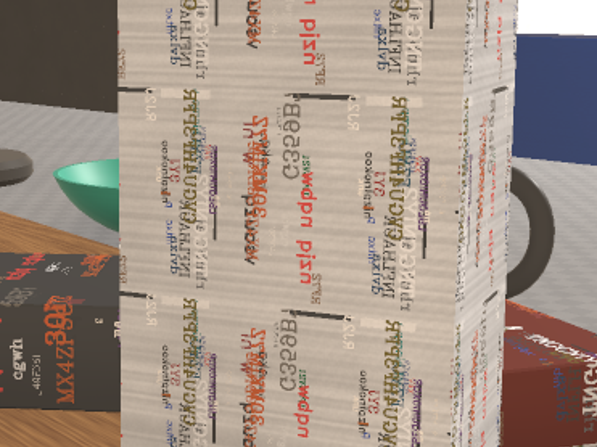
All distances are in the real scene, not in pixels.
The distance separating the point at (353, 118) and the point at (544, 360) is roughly 14 cm.
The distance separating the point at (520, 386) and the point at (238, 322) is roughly 12 cm.
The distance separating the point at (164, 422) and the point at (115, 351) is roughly 10 cm.
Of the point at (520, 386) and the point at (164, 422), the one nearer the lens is the point at (164, 422).
